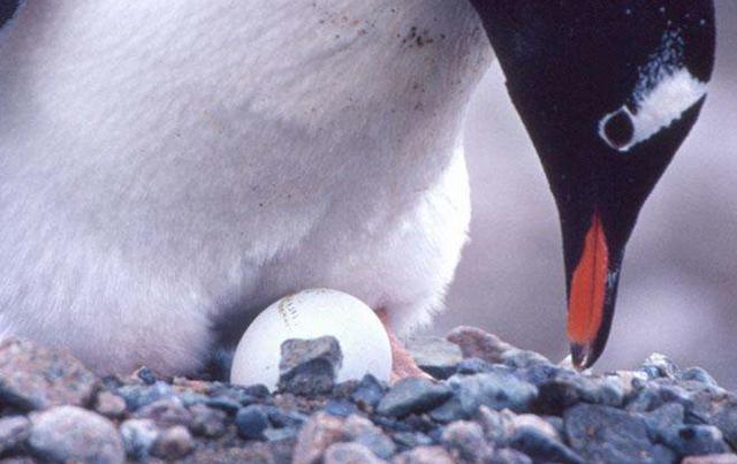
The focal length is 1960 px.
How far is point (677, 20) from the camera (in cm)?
68.0
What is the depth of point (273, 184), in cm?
79.2
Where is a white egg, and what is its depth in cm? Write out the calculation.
Location: (313, 325)
Opposite edges: (238, 343), (385, 329)
Size in pixels = √((385 - 238)² + (343 - 329)²) = 148 px
Real size ≈ 5.9 cm
Distance = focal length · real size / size in pixels = 1960 · 5.9 / 148 = 78.1 cm
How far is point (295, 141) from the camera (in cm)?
77.9
